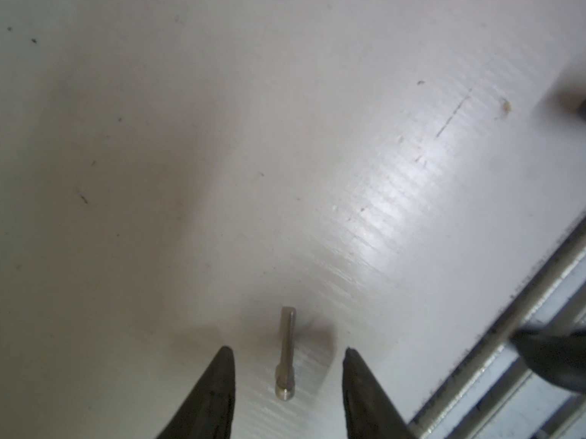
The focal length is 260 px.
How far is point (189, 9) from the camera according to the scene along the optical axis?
0.275 ft

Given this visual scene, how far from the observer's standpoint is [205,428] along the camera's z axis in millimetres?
65

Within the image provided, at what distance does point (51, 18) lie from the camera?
0.278 feet

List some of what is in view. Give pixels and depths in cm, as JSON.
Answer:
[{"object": "thin silver screw", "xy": [287, 338], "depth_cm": 10.4}]

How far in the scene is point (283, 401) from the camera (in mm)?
111

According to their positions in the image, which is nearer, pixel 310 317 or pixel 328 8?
pixel 328 8

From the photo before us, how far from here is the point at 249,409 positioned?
11.2 centimetres

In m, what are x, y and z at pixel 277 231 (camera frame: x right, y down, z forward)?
(-0.006, 0.004, 0.097)

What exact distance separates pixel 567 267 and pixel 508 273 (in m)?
0.021

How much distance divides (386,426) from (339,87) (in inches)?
3.66

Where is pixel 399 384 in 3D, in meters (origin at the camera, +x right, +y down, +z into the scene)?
(0.045, 0.066, 0.109)

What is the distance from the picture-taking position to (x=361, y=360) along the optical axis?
0.281 ft

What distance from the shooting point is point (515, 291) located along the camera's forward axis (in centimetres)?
10.1

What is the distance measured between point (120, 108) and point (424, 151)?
0.110 metres

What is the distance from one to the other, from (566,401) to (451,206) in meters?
0.095

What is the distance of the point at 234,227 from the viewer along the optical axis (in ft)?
0.319

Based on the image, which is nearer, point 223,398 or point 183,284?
point 223,398
